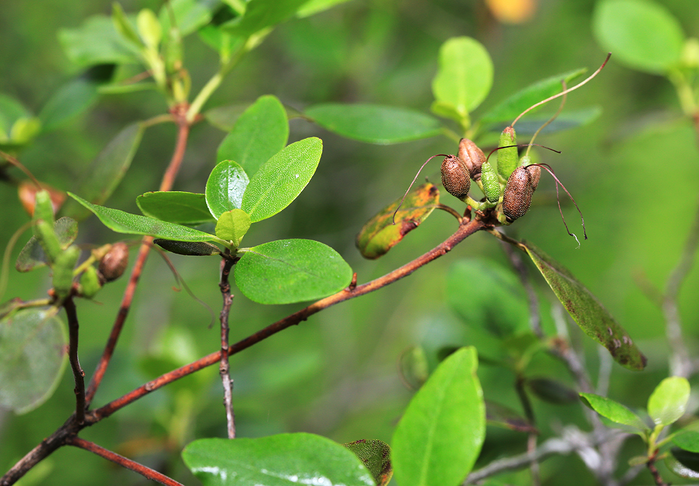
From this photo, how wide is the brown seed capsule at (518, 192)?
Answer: 0.005 meters.
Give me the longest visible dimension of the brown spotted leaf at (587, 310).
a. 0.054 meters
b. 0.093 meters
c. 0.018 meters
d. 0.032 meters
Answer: d.
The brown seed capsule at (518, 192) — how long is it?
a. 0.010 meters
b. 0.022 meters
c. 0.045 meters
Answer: a.
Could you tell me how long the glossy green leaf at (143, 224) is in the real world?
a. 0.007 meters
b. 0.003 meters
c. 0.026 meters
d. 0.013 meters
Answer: c.
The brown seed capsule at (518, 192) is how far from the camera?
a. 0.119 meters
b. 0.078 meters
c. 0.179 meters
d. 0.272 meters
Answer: a.
